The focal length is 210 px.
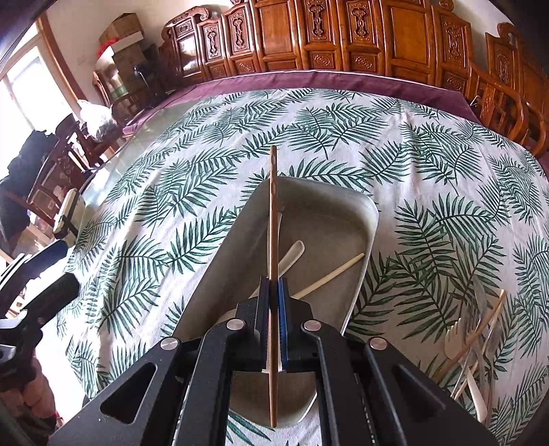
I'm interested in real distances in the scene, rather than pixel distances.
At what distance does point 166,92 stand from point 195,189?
1.61 metres

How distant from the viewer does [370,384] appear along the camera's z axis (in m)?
0.05

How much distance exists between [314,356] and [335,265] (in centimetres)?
14.3

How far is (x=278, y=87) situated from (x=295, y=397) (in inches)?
38.32

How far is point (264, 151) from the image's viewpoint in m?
0.33

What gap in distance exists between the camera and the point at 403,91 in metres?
0.59

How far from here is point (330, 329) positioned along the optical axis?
77mm

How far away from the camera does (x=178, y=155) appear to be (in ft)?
1.31

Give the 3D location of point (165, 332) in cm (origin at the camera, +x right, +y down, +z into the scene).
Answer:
(-12.5, 11.7, 20.3)

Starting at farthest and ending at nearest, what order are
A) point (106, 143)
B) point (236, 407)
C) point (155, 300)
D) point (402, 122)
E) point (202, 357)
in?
point (106, 143) > point (402, 122) > point (155, 300) > point (236, 407) > point (202, 357)

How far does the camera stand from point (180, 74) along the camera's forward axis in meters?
1.19

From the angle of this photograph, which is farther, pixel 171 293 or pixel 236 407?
pixel 171 293

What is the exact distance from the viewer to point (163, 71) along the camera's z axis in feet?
3.91

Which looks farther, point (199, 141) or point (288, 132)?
point (199, 141)

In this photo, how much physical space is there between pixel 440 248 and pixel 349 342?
19.3cm

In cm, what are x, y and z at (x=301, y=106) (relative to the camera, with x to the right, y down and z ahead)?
(6.1, -27.0, 39.8)

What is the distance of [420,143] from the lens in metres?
0.27

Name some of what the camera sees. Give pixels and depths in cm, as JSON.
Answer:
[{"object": "chopstick", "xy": [273, 213], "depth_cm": 14.7}, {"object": "tray", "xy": [372, 213], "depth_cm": 17.1}]
